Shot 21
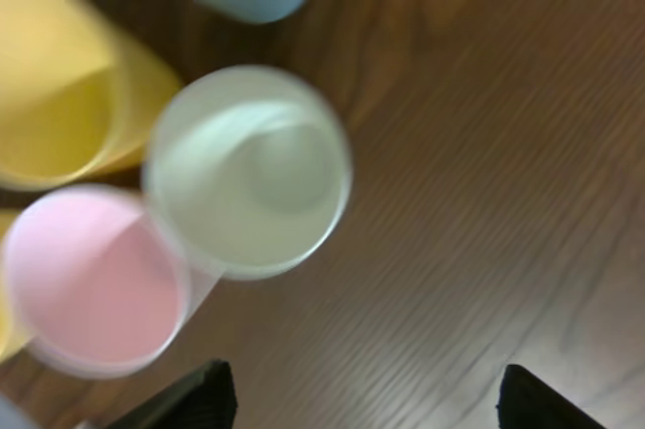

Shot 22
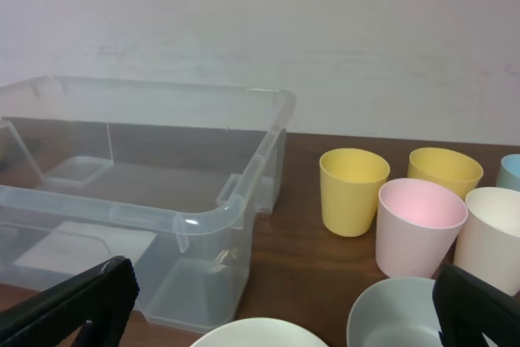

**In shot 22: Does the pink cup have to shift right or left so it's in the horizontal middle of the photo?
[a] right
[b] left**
b

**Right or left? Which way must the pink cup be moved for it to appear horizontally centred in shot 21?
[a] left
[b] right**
b

